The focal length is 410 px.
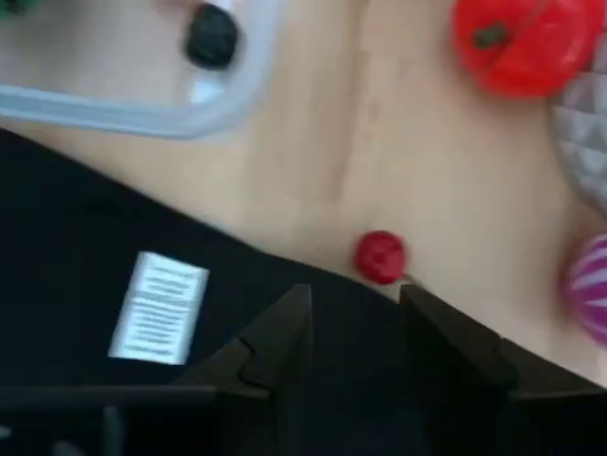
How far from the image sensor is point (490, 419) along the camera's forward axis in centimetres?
6.2

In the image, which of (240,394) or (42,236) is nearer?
(240,394)

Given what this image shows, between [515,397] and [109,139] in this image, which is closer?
[515,397]

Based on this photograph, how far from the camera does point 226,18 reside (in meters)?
0.173

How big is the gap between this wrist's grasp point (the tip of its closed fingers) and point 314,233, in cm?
8.1

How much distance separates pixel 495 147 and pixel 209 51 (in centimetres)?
13.6

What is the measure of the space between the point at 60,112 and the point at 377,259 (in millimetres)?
149

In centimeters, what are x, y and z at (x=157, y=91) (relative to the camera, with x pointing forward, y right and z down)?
(18.4, -6.4, -5.9)

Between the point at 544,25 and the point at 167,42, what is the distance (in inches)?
6.03

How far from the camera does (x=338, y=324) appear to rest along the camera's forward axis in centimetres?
17.6

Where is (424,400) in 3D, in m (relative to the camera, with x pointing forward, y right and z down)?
(0.089, 0.027, 0.038)

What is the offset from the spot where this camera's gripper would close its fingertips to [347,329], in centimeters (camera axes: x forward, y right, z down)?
(6.8, 0.4, 2.4)

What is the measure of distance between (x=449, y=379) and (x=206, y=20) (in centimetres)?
16.1

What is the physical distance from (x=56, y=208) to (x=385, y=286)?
0.143 meters

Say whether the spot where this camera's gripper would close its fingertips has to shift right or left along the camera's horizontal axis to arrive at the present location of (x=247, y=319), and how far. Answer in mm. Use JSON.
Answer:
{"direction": "left", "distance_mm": 39}

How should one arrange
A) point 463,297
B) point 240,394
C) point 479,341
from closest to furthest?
point 240,394
point 479,341
point 463,297

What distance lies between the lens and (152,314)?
171 millimetres

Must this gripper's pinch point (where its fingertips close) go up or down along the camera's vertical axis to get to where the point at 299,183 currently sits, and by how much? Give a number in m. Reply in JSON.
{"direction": "up", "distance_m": 0.040}

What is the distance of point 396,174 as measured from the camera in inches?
7.49

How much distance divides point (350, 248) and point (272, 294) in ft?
0.135

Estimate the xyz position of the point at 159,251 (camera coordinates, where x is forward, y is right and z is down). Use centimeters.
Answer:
(17.5, -6.0, 1.0)

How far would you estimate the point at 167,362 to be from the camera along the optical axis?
6.70 inches

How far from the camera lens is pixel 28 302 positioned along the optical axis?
0.548 ft

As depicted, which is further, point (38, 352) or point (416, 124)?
point (416, 124)

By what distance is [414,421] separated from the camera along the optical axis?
0.569 ft

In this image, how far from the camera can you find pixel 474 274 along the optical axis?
19.1 centimetres

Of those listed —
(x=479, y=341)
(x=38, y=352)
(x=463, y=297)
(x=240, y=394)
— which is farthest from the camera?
(x=463, y=297)
